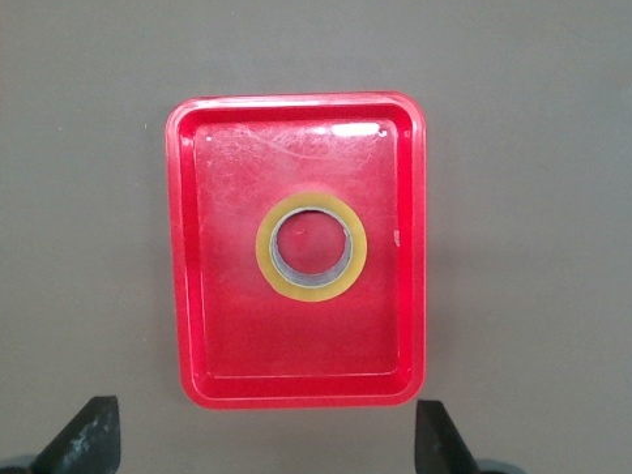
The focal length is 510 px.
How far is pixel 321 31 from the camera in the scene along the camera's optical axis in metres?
0.526

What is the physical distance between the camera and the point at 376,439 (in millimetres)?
590

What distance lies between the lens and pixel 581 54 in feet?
1.741

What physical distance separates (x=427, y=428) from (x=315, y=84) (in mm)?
453

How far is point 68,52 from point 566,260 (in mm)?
585

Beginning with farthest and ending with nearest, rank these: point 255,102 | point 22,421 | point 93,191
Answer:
point 22,421
point 93,191
point 255,102

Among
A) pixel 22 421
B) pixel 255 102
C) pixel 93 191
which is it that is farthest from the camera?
pixel 22 421

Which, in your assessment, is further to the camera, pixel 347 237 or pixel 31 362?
pixel 31 362

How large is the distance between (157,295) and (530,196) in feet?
1.398

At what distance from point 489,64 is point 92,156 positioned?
43.7 centimetres

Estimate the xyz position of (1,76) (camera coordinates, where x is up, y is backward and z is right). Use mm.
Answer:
(173, -529, -338)

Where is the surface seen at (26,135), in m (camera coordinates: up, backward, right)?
(0.111, -0.538, -0.315)

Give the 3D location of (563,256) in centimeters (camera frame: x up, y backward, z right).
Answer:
(-2.1, -56.1, 27.3)

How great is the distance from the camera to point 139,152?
1.777ft

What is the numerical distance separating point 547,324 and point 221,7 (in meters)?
0.497

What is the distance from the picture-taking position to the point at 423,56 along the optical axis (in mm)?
530

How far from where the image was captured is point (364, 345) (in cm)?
57.2

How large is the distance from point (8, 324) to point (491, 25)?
626 mm

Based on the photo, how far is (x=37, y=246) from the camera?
555 mm

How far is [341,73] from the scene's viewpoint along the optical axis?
0.532 meters

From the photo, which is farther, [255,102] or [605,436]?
[605,436]

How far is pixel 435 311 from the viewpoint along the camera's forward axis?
22.39 inches

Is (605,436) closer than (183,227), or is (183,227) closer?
(183,227)
